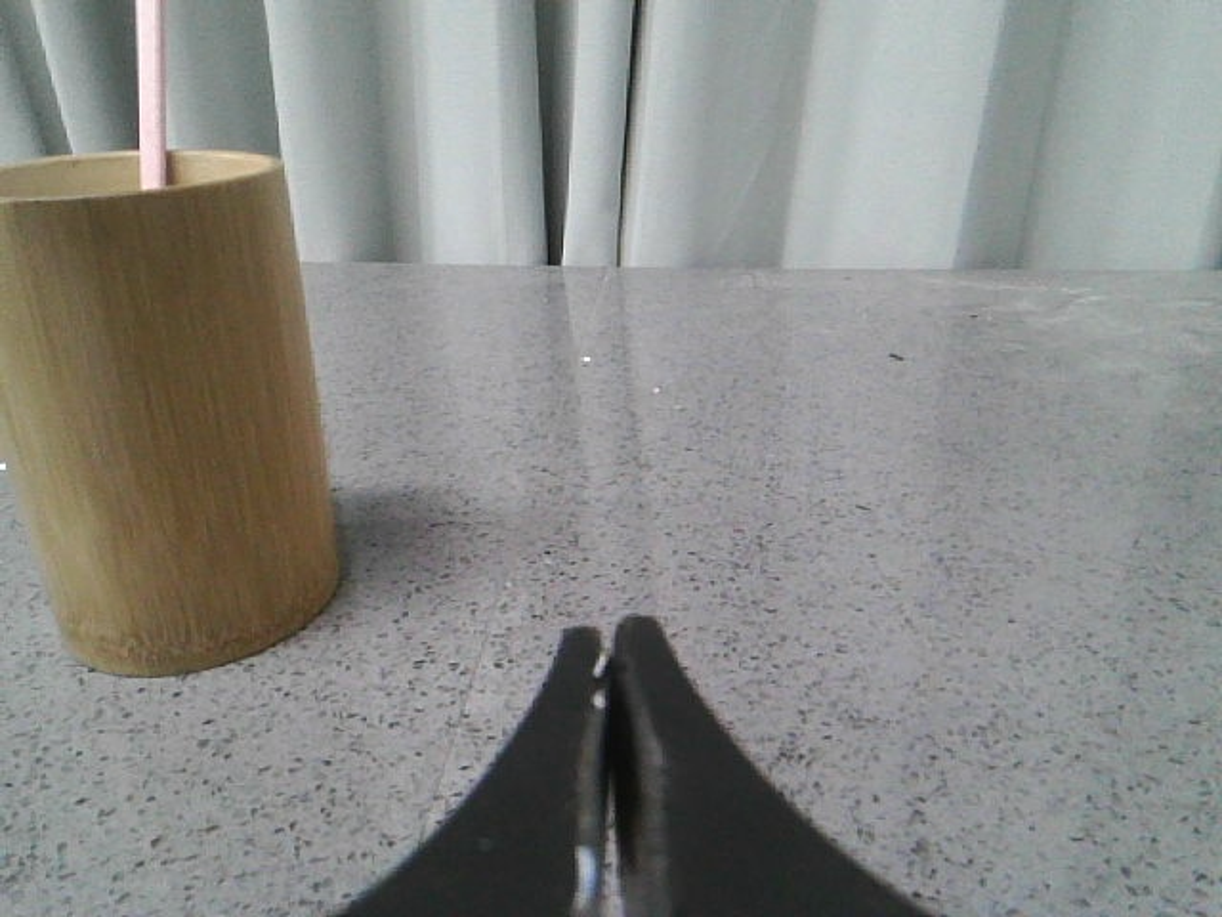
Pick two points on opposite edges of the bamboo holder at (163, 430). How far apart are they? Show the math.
Real size ≈ 14.9 cm
Edge pixels: (122, 153), (194, 670)
Size in pixels = √((194 − 122)² + (670 − 153)²) = 522 px
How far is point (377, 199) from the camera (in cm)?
69.4
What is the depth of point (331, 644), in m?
0.269
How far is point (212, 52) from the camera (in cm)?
66.0
